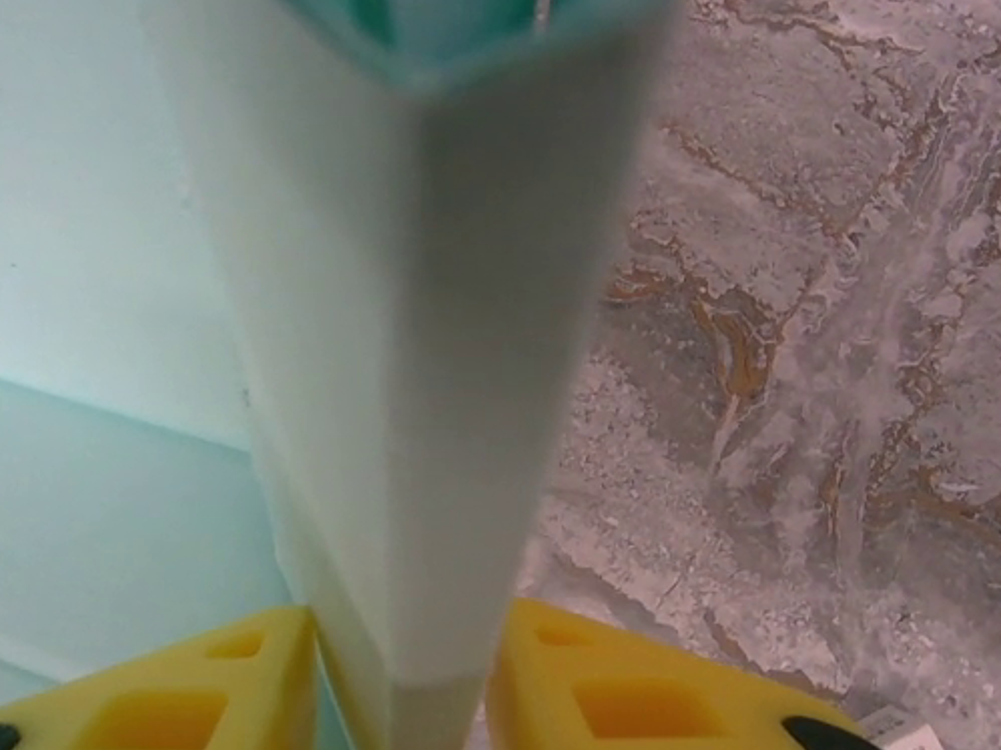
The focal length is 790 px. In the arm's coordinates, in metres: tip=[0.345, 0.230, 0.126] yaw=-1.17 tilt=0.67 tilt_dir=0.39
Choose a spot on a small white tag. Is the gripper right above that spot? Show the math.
Small white tag: at (895, 730)
Going straight down, the gripper lands at: (396, 580)
Error right in the image ≈ 0.125 m
Error up in the image ≈ -0.040 m
Image right, in the arm's axes = (cos(yaw), sin(yaw)) = (cos(-1.17), sin(-1.17)) = (0.390, -0.921)
Image up, in the arm's axes = (-sin(yaw), cos(yaw)) = (0.921, 0.390)
Move = error right · image right + error up · image up = 0.125 · (0.390, -0.921) + (-0.040) · (0.921, 0.390) = (0.012, -0.131) m
Target = tip + move = (0.345, 0.230) + (0.012, -0.131) = (0.357, 0.099) m
Length of the move = √(0.012² + (-0.131)²) = 0.132 m
Lined up (within 0.02 m)? 0.132 ≥ 0.02, so no
